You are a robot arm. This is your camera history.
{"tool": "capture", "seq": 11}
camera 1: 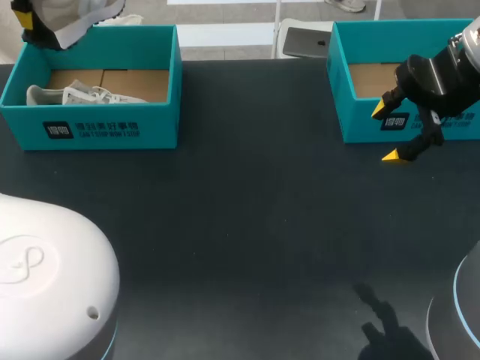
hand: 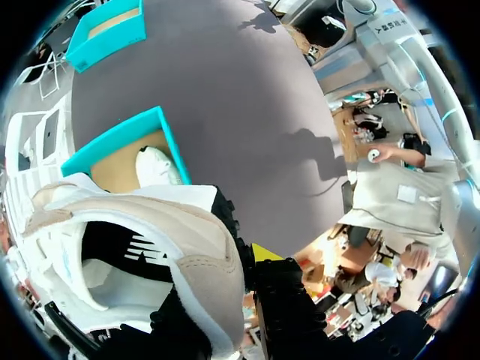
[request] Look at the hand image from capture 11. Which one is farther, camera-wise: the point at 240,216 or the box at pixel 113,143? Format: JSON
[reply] {"result": "point at 240,216"}
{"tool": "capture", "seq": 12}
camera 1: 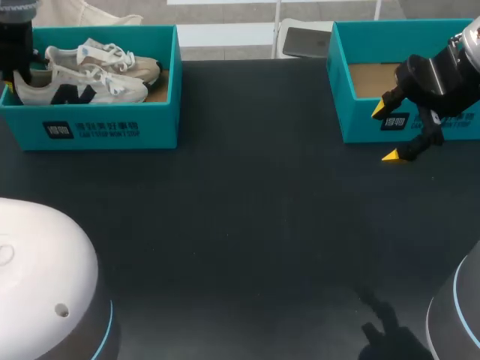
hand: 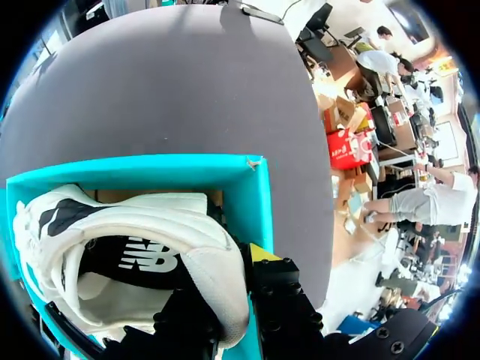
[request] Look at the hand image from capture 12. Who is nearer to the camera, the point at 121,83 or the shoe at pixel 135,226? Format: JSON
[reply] {"result": "shoe at pixel 135,226"}
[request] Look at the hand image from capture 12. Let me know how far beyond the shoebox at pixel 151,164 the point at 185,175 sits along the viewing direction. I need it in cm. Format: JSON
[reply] {"result_cm": 2.9}
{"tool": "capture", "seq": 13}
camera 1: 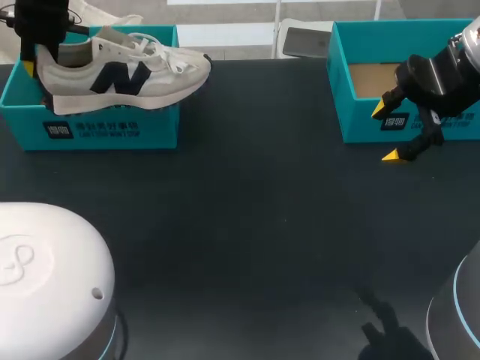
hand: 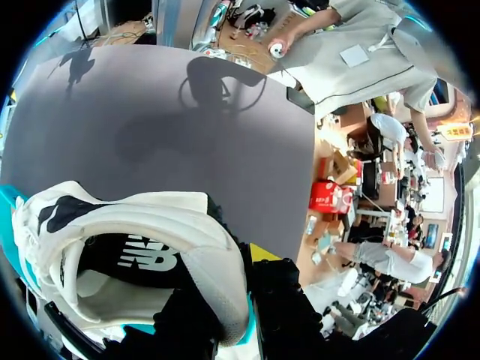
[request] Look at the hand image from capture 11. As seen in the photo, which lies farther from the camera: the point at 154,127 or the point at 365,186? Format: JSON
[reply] {"result": "point at 365,186"}
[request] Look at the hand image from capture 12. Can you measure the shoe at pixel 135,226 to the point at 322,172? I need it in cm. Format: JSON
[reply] {"result_cm": 32.8}
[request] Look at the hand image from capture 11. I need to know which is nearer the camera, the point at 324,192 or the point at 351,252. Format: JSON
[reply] {"result": "point at 324,192"}
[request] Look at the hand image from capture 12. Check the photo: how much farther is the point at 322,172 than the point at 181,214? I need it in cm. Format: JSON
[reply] {"result_cm": 21.1}
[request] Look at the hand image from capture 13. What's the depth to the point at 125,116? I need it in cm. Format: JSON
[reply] {"result_cm": 33.6}
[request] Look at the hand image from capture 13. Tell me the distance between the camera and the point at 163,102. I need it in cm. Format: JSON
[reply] {"result_cm": 37.8}
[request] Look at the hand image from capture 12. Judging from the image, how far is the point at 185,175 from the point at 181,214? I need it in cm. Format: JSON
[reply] {"result_cm": 3.9}
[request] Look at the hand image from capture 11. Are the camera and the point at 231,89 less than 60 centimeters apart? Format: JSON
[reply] {"result": true}
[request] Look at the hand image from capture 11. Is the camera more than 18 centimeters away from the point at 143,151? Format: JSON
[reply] {"result": true}
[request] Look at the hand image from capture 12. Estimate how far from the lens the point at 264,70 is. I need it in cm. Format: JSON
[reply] {"result_cm": 28.6}
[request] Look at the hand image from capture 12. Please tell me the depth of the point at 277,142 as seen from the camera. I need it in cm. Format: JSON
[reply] {"result_cm": 27.3}
